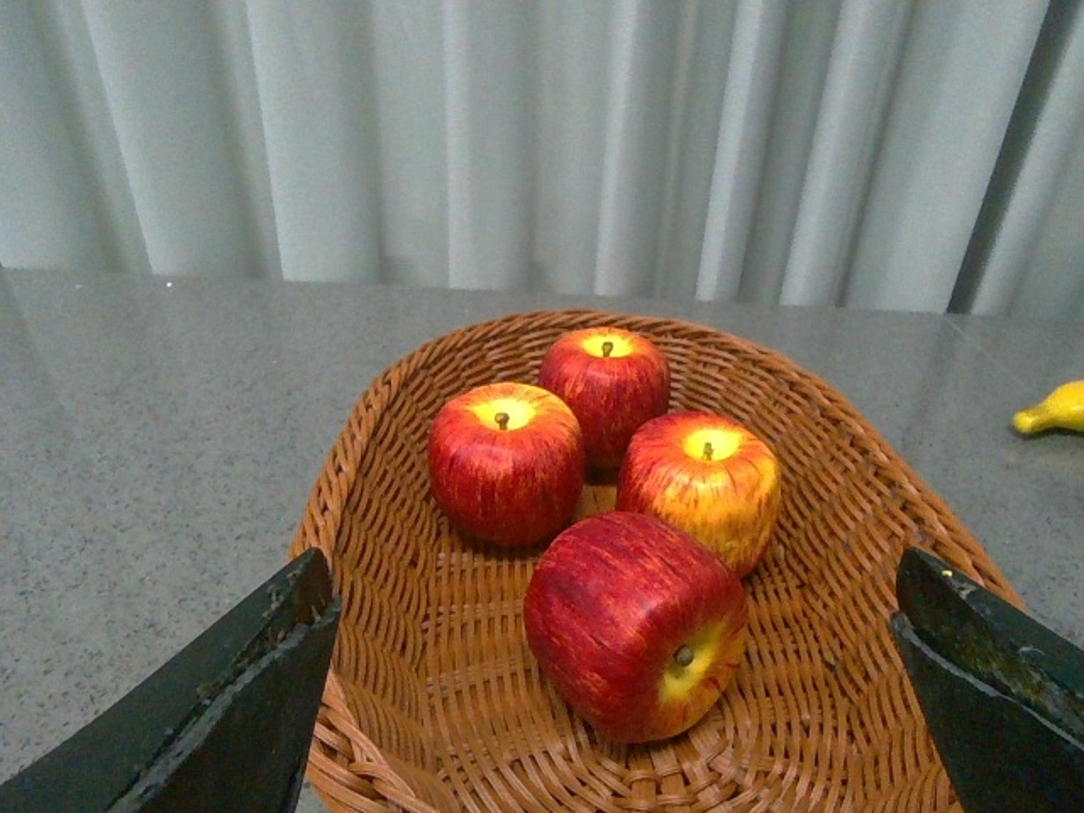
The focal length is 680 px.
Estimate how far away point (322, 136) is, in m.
0.593
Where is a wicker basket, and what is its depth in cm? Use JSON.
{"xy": [442, 718], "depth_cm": 23.3}
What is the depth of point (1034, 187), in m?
0.583
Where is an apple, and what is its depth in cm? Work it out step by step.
Pixel: (698, 473)
Endpoints: (632, 440), (775, 519)
Apparent size = sqrt((775 - 632)^2 + (519 - 440)^2) = 163 px
Real size ≈ 6.5 cm
Distance = focal length * real size / apparent size = 680 * 6.5 / 163 = 27.1 cm
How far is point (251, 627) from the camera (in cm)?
7.7
